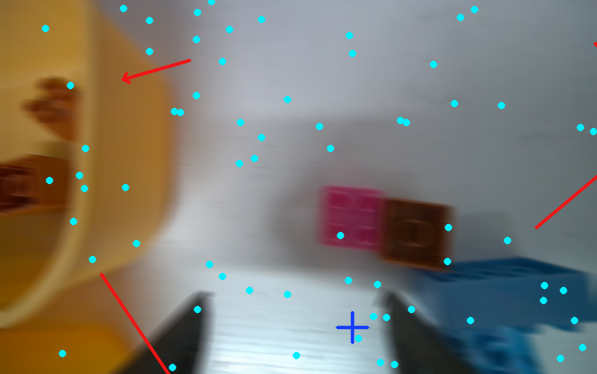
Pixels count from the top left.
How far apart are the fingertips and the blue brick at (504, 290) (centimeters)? 9.6 cm
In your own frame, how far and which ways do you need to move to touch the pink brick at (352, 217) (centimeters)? Right: 3.1 cm, then up: 2.0 cm, then forward: 3.6 cm
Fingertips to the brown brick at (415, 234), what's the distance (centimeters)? 7.3 cm
